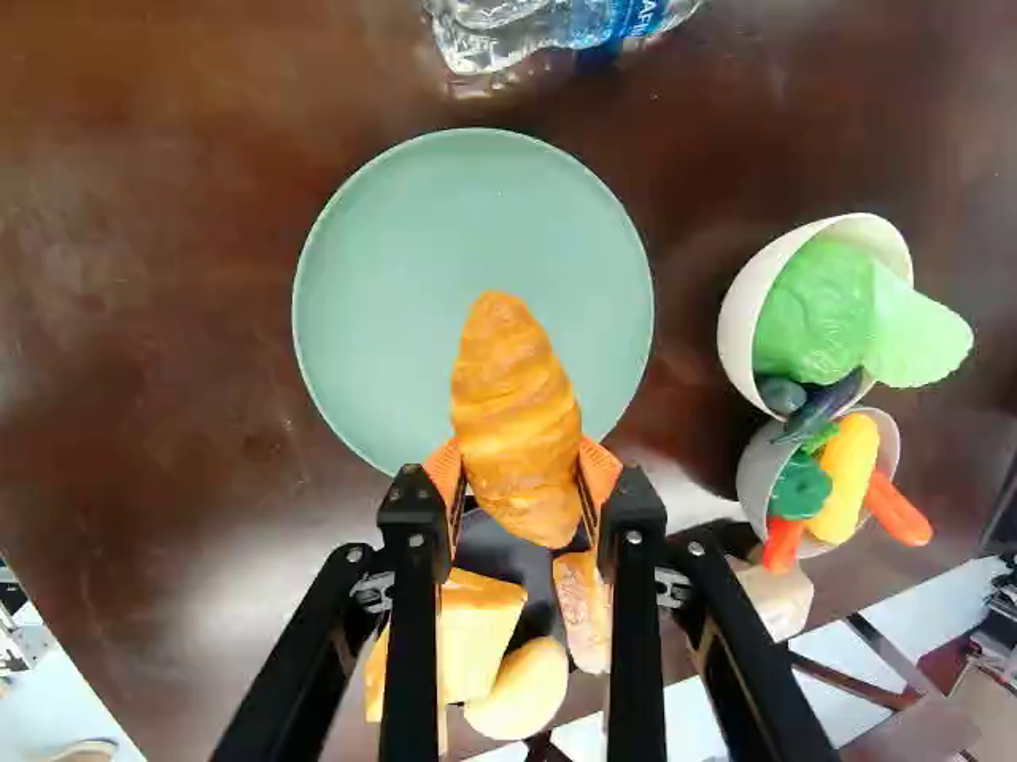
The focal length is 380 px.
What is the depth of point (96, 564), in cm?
25.8
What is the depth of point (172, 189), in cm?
20.8
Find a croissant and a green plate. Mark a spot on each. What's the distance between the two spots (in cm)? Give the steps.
Croissant: at (514, 400), depth ~ 16.7 cm
Green plate: at (456, 215), depth ~ 24.8 cm
Offset in the image plane ~ 12.7 cm
Depth offset = 24.8 - 16.7 = 8.1 cm
Total distance = sqrt(offset in the image plane**2 + depth offset**2) = sqrt(12.7**2 + 8.1**2) = 15.1 cm
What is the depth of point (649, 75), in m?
0.256
